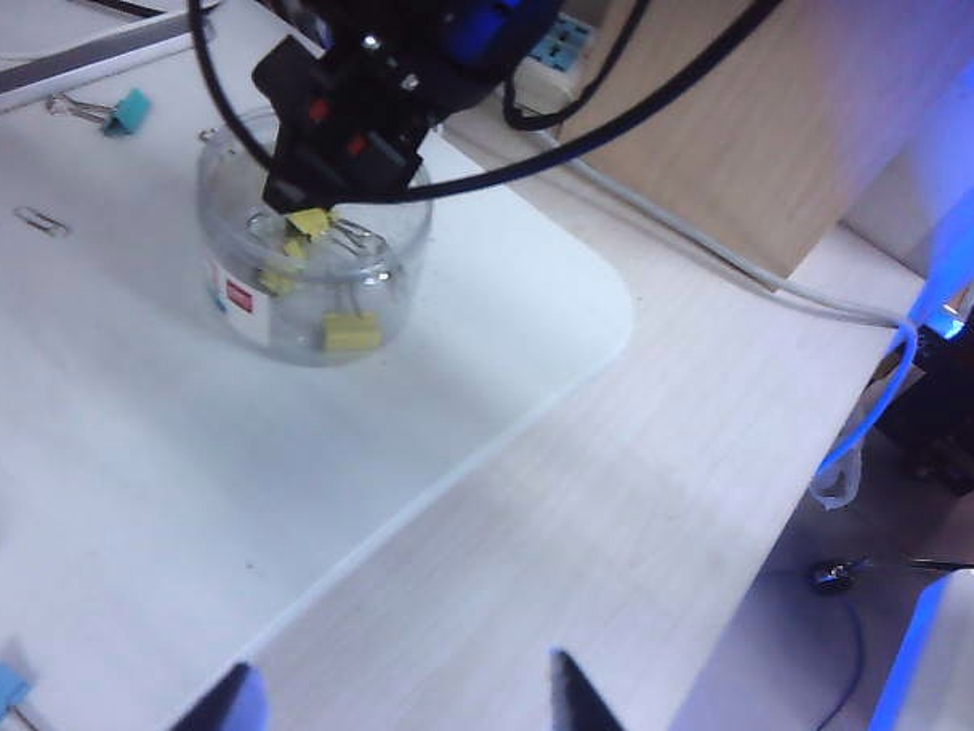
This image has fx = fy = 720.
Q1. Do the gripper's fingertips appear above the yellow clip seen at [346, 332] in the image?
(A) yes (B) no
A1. B

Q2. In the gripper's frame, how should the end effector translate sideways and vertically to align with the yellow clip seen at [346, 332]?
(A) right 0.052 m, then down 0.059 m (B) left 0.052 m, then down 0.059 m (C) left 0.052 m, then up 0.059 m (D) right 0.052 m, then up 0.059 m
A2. B

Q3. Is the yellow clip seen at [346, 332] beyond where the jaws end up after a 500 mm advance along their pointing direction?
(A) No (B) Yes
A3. A

